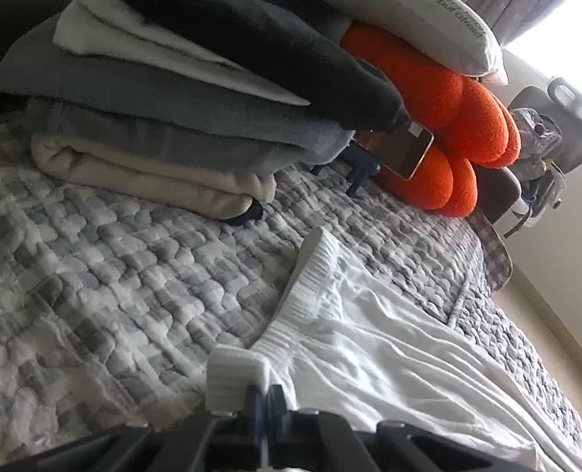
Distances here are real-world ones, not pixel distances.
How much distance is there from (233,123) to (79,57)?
11.0 centimetres

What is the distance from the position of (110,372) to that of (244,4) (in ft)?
0.67

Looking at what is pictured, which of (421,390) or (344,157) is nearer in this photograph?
(421,390)

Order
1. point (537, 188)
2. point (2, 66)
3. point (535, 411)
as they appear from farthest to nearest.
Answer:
point (537, 188) > point (535, 411) > point (2, 66)

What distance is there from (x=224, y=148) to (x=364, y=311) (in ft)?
0.54

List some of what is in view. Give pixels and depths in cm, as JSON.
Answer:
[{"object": "ribbed elastic waistband", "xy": [308, 278], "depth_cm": 29.0}, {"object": "grey pillow", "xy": [391, 0], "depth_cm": 48.2}, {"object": "phone", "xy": [402, 150], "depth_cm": 47.8}, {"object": "grey checked quilt", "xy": [30, 273], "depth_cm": 18.2}, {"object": "white garment", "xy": [381, 346], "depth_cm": 27.1}, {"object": "orange knotted cushion", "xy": [458, 123], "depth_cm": 53.2}]

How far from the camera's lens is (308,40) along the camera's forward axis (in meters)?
0.21

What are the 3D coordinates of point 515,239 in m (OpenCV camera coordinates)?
(1.328, -0.030, 2.060)

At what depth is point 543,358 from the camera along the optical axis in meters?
1.62

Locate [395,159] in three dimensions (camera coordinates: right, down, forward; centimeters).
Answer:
(13.1, -9.9, 48.0)

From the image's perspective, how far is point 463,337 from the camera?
342 mm

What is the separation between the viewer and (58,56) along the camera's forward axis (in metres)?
0.19

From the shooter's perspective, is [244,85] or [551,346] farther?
[551,346]

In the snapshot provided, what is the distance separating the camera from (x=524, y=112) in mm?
1466

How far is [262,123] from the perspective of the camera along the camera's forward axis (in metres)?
0.26

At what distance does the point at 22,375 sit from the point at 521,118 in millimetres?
1816

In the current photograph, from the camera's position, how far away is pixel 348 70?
220 mm

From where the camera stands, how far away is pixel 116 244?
23.9 centimetres
